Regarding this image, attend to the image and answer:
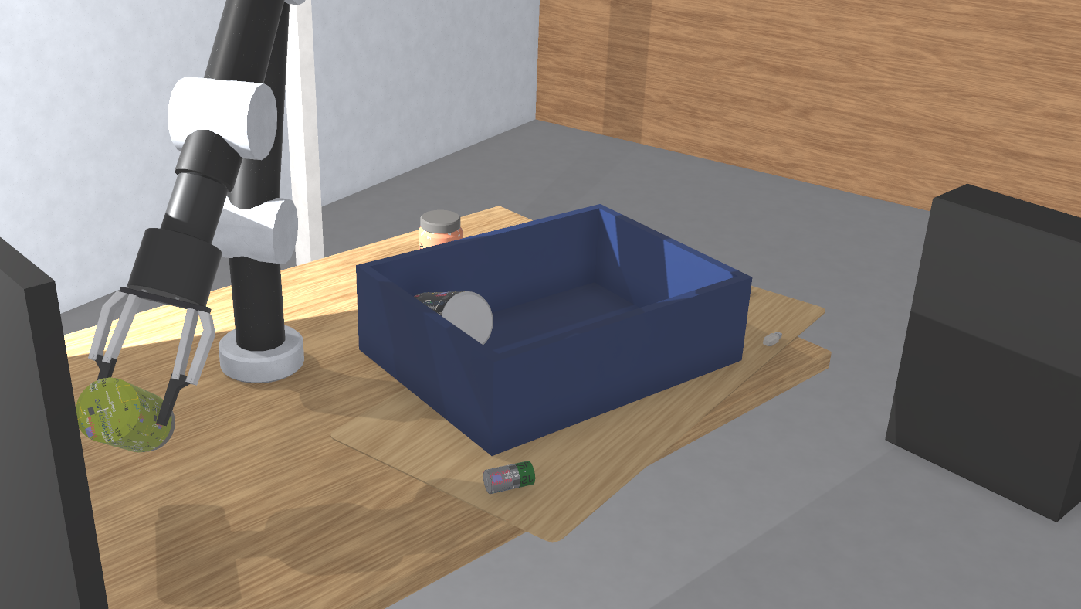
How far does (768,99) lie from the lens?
4.831 m

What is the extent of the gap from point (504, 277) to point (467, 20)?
3.484 meters

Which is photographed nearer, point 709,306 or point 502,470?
point 502,470

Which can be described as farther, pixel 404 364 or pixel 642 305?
pixel 642 305

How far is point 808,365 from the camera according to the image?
1.519 meters

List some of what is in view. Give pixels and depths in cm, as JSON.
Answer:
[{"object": "plug", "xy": [772, 338], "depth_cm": 154.8}]

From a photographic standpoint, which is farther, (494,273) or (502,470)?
(494,273)

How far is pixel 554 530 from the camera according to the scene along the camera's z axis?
3.853ft

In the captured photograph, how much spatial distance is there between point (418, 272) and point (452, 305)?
119 millimetres

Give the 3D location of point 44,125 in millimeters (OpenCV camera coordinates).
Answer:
(-1427, -514, 3323)

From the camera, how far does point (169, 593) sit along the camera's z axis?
42.19 inches

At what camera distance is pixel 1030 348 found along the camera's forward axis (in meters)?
2.688

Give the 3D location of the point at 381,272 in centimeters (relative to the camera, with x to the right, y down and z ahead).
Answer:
(-20.1, -4.1, 146.3)

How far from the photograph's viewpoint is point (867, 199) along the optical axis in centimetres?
471.5

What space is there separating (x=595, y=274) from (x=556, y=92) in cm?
383.0

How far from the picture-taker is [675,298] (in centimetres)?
139.6

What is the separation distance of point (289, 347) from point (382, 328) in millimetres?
117

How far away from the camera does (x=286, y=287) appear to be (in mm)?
1666
